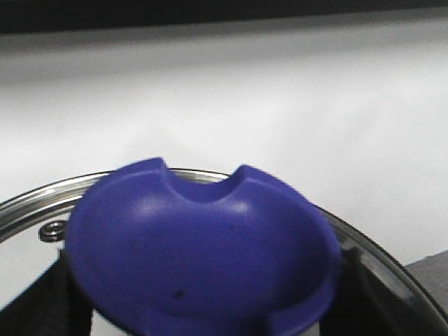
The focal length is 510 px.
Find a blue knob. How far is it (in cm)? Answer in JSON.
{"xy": [221, 269], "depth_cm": 11.8}
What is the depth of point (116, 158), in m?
0.342
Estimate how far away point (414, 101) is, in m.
0.465
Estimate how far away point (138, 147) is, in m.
0.347
